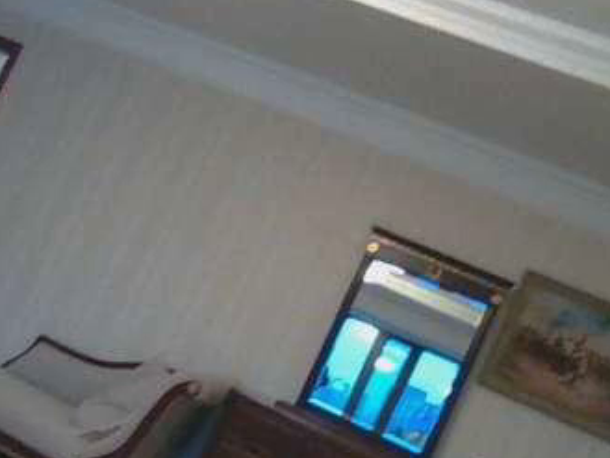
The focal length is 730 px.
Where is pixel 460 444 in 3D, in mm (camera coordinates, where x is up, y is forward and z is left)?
(-1034, 3456, -749)

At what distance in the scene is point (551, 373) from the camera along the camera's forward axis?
3.486 m

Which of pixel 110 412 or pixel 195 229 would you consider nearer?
pixel 110 412

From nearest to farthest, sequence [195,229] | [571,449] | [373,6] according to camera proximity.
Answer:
[373,6], [571,449], [195,229]

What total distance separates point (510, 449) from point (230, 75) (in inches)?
94.06

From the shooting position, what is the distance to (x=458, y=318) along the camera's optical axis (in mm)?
3580

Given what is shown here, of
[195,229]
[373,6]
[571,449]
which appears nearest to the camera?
[373,6]

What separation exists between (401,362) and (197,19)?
1983 mm

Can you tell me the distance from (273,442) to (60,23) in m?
2.715

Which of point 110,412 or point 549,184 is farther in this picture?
point 549,184

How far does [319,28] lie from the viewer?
130.66 inches

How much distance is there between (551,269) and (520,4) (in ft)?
4.521

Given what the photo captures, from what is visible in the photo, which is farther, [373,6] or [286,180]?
[286,180]

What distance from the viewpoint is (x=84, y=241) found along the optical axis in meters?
3.928

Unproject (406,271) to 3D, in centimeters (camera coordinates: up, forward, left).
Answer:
(-22.0, 366.0, -50.4)

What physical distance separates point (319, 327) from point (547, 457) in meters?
1.243

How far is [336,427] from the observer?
3369 millimetres

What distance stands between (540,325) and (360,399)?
93.3cm

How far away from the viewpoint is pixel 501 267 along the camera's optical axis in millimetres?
3643

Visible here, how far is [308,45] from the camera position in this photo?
3.529 meters

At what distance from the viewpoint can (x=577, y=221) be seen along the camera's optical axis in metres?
3.655

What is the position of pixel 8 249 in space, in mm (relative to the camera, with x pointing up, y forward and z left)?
(-114, 3967, 1633)

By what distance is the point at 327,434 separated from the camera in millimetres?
3060
